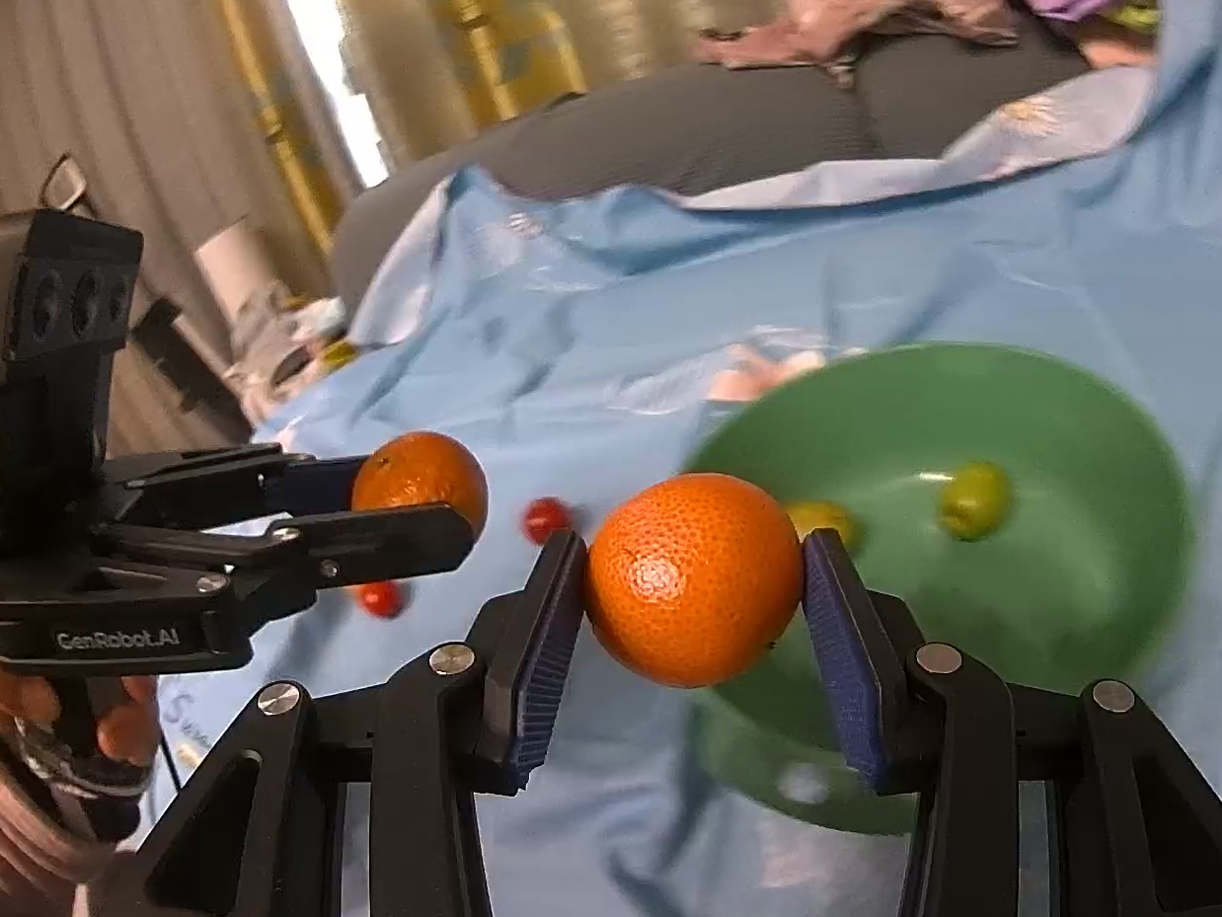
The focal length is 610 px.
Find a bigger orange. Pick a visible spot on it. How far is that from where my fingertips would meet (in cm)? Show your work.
Where the fingertips would meet: at (701, 554), depth ~ 12.9 cm
Bigger orange: at (696, 567), depth ~ 10.1 cm
Ahead = object depth - fingertip depth = 10.1 - 12.9 = -2.8 cm
Right of the fingertips ~ -0.1 cm
Down from the fingertips ~ -0.6 cm
Total distance = sqrt(ahead**2 + right**2 + down**2) = sqrt((-2.8)**2 + (-0.1)**2 + (-0.6)**2) = 2.9 cm
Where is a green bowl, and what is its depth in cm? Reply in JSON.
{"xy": [1069, 594], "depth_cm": 21.3}
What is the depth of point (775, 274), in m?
0.56
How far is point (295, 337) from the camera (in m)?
0.79
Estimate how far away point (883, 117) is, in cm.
58.8
